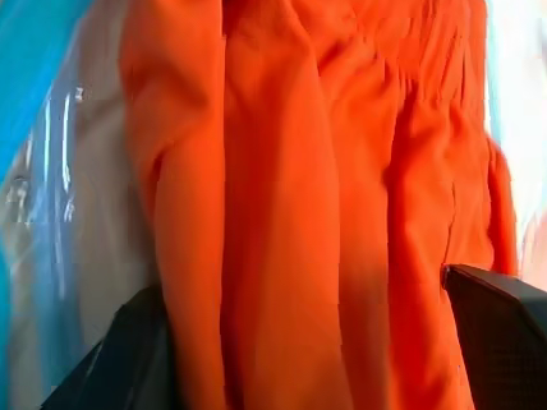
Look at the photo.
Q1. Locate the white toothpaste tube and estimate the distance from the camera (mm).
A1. I don't see a white toothpaste tube.

Q2. The spot at pixel x=396, y=90 and the orange cloth at x=323, y=192: which of them is farther from the lens?
A2. the spot at pixel x=396, y=90

Q3. Which is closer to the camera if you compare the spot at pixel x=119, y=382 and the spot at pixel x=84, y=230?
A3. the spot at pixel x=119, y=382

Q4. Depth to the spot at pixel x=416, y=222, please. No need to be exact.
A4. 123mm

